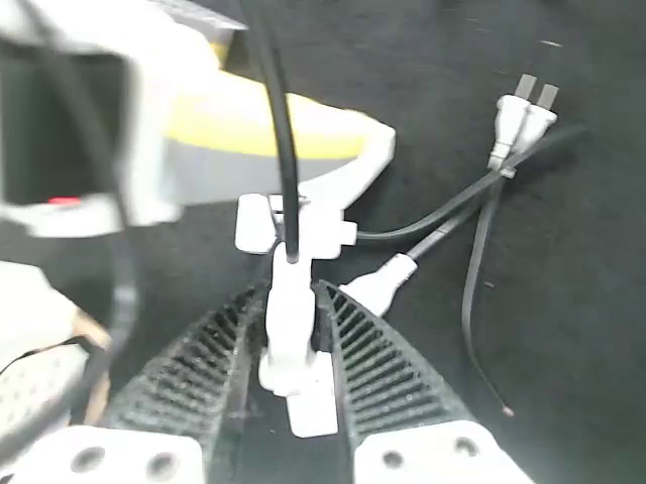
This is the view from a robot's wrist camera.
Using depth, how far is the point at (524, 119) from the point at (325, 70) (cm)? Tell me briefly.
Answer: Estimated: 11.0 cm.
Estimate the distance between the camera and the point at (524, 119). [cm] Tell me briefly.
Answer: Estimated at 24.2 cm.
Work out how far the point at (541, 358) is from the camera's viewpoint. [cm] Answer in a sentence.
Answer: The point at (541, 358) sits about 22.8 cm away.
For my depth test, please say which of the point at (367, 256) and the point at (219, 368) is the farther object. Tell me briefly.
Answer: Looks like the point at (367, 256).
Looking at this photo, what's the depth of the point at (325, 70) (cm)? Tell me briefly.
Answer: Approximately 25.6 cm.
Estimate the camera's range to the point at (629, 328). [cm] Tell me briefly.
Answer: Looks like 22.8 cm.
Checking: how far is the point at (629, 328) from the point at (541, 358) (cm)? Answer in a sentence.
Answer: The distance is about 4.6 cm.
